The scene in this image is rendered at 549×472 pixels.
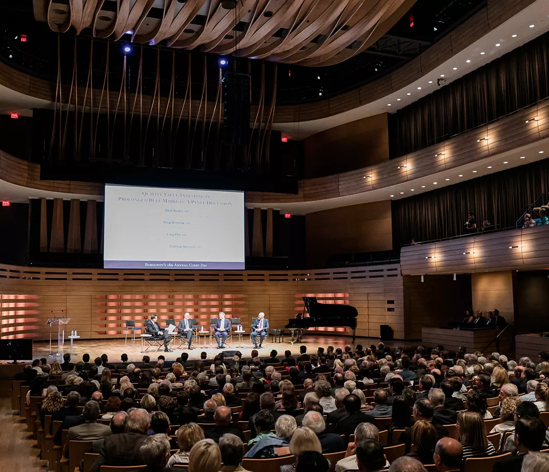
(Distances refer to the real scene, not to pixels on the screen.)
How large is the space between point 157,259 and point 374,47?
10372 millimetres

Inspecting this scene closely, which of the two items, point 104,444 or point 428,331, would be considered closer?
point 104,444

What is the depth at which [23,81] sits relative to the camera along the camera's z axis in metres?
17.8

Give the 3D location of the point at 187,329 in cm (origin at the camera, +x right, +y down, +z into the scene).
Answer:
(-272, 291, 1644)

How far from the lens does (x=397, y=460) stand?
2.71 meters

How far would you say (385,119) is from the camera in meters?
21.8

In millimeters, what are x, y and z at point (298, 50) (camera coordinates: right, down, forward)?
(678, -5224, 14844)

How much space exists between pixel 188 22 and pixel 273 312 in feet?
41.7

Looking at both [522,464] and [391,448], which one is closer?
[522,464]

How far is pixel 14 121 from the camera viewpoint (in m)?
20.3

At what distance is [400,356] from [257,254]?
12774mm

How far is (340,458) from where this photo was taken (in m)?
4.03

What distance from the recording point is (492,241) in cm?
1495

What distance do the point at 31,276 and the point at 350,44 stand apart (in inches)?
527

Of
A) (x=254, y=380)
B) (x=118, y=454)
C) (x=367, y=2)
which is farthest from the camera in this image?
(x=367, y=2)

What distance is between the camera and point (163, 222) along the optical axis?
61.0 ft

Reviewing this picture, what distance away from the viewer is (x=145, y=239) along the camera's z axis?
720 inches

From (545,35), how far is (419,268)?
7.93 m

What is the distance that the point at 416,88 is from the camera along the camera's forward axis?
1895 cm

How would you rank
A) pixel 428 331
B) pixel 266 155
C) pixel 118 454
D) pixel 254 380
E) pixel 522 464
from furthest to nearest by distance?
1. pixel 266 155
2. pixel 428 331
3. pixel 254 380
4. pixel 118 454
5. pixel 522 464

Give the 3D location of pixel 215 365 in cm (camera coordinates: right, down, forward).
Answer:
(-100, 219, 896)

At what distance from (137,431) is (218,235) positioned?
49.5 feet

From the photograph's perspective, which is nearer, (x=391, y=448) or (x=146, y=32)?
(x=391, y=448)
